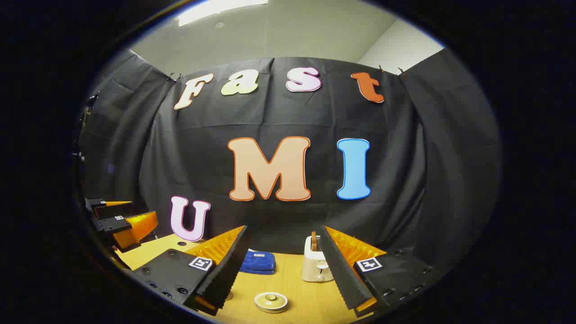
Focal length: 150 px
The z-distance from the camera to point (231, 188) is 0.637 m.
The camera sees point (182, 188) at a depth of 0.667 m.
Looking through the camera, point (355, 187) is about 0.581 m away.
In this image, the depth of point (204, 141) is roughly 0.699 m.
Point (294, 150) has a depth from the camera of 0.640 m.
Point (206, 230) appears at a camera distance of 0.616 m.
In the real scene, point (206, 230) and point (182, 188) are separated by 0.306 m, point to point.
Along the camera's viewing axis, point (267, 218) is 0.601 m out.
